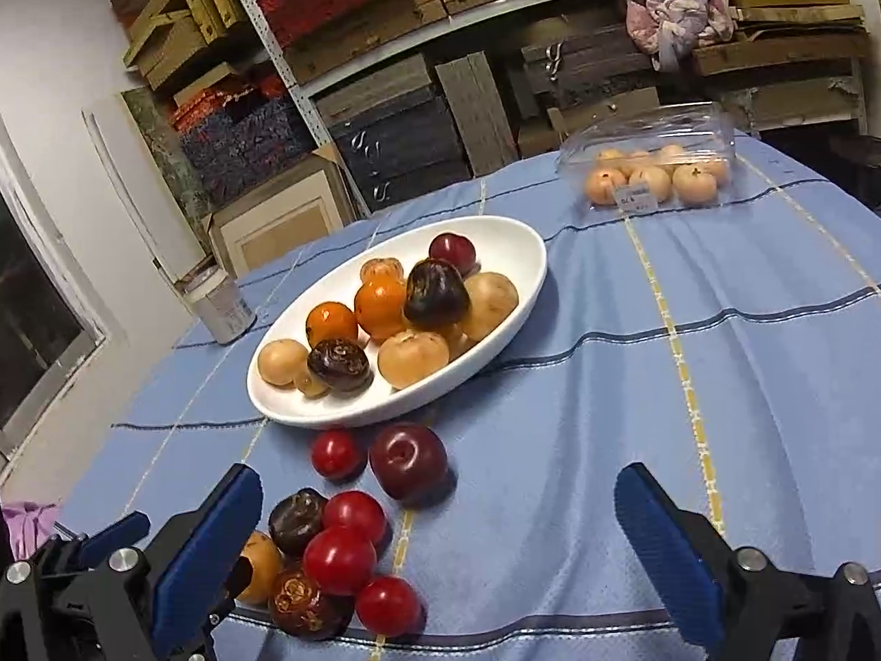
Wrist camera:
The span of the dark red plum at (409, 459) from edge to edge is 3.7 cm.
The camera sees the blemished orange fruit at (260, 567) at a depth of 18.5 cm.
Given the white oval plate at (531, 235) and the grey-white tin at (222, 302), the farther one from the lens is the grey-white tin.
